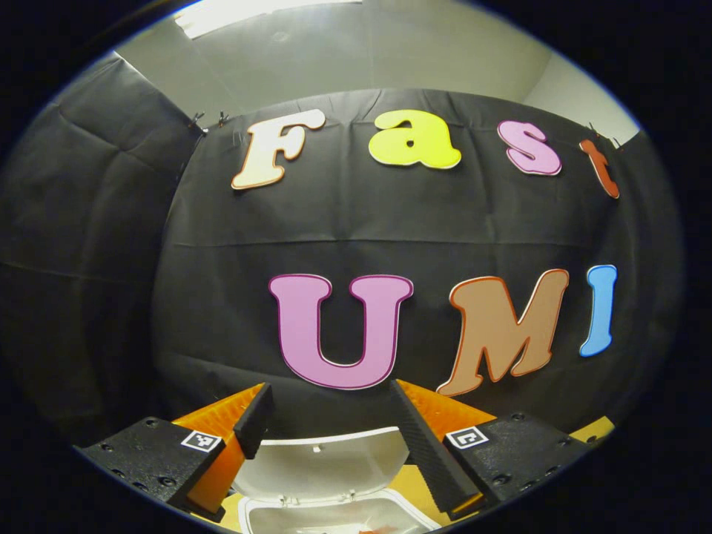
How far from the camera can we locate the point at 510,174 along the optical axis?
1.457ft

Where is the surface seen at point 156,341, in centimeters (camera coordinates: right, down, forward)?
(-57.9, 25.3, 47.2)

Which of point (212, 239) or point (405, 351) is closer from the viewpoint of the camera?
point (405, 351)

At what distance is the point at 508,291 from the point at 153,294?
909mm

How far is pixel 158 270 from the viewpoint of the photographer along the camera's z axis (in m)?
0.51

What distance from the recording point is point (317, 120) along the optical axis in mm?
565

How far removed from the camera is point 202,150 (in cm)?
60.6

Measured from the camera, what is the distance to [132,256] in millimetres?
400

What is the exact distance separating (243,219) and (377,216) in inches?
13.14

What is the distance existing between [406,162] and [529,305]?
0.46 m

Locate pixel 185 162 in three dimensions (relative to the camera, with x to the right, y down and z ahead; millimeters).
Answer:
(-575, -422, 575)

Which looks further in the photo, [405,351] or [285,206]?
[285,206]

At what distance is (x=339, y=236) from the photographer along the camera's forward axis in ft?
1.63

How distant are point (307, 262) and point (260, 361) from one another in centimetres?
29.7

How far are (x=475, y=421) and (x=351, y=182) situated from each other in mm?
536

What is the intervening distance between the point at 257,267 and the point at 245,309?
121 millimetres

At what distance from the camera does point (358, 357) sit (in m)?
0.47

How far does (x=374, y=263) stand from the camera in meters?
0.48

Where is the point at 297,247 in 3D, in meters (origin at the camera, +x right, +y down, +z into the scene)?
(-0.131, -0.050, 0.508)

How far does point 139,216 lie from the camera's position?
41.3 cm

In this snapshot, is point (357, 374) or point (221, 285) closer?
point (357, 374)
